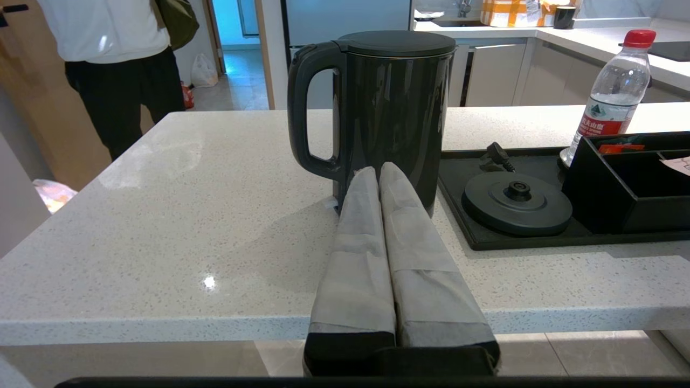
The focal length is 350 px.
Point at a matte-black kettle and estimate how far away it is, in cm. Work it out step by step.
Pixel: (391, 113)
Opposite edges: (287, 119), (444, 119)
Apparent size = 444 − 287 = 157 px
True size ≈ 17.2 cm
Distance from the camera = focal length × true size ÷ apparent size = 350 × 17.2 ÷ 157 = 38.3 cm
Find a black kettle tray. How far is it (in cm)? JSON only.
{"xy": [485, 237], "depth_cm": 45.3}
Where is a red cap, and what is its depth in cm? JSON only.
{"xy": [639, 39], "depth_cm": 47.4}
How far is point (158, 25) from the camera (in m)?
1.446
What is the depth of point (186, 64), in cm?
428.3
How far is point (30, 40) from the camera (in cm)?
167.9
